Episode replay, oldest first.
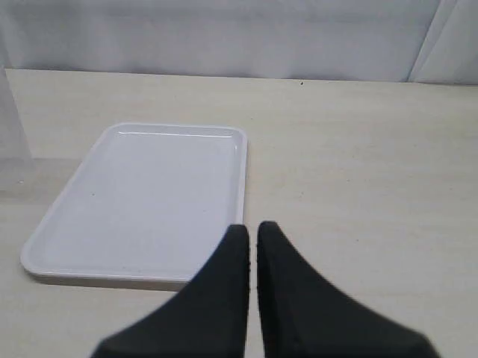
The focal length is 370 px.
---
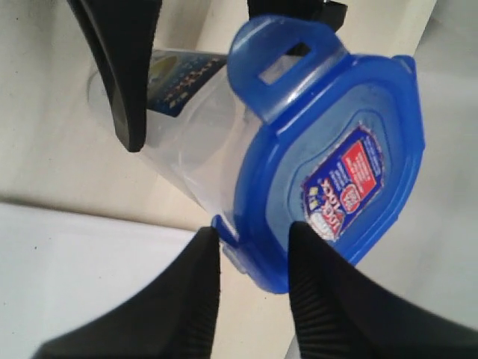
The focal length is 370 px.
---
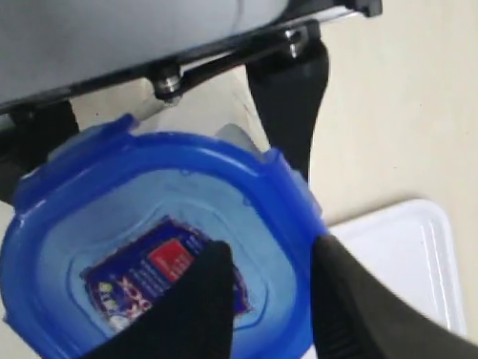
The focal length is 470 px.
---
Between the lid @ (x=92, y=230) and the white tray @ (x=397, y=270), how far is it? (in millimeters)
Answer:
The estimated distance from the lid @ (x=92, y=230) to the white tray @ (x=397, y=270) is 309 millimeters.
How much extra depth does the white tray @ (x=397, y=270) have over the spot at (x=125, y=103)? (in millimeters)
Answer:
Taking the spot at (x=125, y=103) as the reference, the white tray @ (x=397, y=270) is farther away by 91 millimeters.
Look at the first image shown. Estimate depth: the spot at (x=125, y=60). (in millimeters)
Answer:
The camera is separated from the spot at (x=125, y=60) by 724 millimeters.
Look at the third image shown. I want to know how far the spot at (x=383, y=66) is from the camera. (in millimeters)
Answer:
The distance from the camera to the spot at (x=383, y=66) is 338 millimeters.
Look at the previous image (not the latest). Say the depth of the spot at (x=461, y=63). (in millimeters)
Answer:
Measured from the camera, the spot at (x=461, y=63) is 436 millimeters away.
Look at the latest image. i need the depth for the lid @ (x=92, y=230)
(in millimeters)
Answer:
The camera depth at the lid @ (x=92, y=230) is 118 millimeters.
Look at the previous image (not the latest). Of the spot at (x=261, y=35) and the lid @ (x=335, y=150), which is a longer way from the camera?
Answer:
Between the lid @ (x=335, y=150) and the spot at (x=261, y=35), the one that lies farther from the camera is the lid @ (x=335, y=150).
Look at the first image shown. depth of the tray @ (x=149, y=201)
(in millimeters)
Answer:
The tray @ (x=149, y=201) is at a depth of 415 millimeters.
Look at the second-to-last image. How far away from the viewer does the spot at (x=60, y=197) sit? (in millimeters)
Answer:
The distance between the lens and the spot at (x=60, y=197) is 245 millimeters.
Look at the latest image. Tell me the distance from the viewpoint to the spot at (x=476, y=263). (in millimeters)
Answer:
Relative to the camera, the spot at (x=476, y=263) sits at a depth of 402 millimeters.
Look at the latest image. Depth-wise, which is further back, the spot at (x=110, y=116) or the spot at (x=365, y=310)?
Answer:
Of the spot at (x=110, y=116) and the spot at (x=365, y=310), the one farther from the camera is the spot at (x=110, y=116).
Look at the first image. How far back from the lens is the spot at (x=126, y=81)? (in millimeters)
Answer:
The estimated depth of the spot at (x=126, y=81) from the camera is 690 millimeters.
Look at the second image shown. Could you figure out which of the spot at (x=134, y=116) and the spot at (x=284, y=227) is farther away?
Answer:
Ranking the spot at (x=134, y=116) and the spot at (x=284, y=227) by depth, the farther comes out as the spot at (x=134, y=116).
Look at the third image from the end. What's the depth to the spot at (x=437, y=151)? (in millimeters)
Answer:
The distance between the camera and the spot at (x=437, y=151) comes out to 528 millimeters.
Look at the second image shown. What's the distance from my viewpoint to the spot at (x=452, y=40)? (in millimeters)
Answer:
From the look of it, the spot at (x=452, y=40) is 450 millimeters from the camera.
